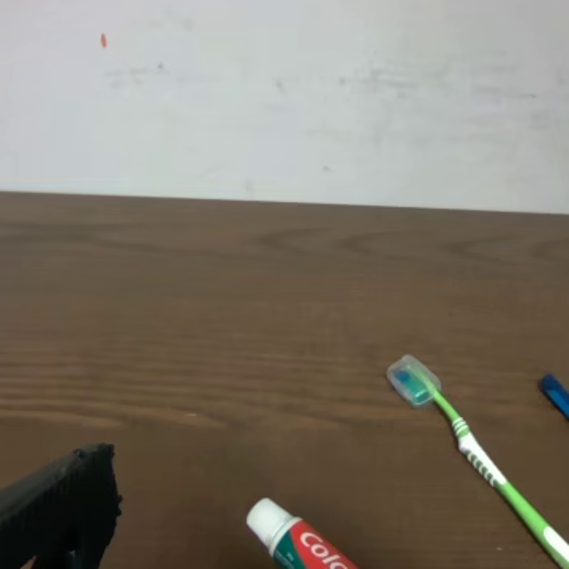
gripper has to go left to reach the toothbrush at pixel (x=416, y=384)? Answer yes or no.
No

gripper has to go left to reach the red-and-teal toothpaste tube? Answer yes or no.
Yes

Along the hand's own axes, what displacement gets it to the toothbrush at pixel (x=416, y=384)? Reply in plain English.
Measured from the fingertips in gripper coordinates, the toothbrush at pixel (x=416, y=384) lies 1.7 in to the right, 5.5 in down and 8.3 in forward.

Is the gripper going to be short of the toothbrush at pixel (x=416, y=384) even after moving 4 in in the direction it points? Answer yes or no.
Yes

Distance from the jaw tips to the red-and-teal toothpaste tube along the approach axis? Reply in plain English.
Along the tool axis, the red-and-teal toothpaste tube sits beyond the tool tip by 3.6 in.

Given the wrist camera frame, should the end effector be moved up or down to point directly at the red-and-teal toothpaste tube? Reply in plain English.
The gripper, to aim squarely at the red-and-teal toothpaste tube, must move in the image down.

